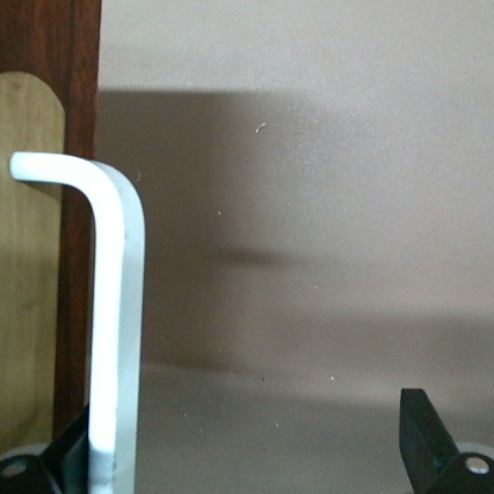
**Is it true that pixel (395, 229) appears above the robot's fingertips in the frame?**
yes

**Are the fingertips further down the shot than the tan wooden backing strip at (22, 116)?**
yes

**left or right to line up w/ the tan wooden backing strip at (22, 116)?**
left

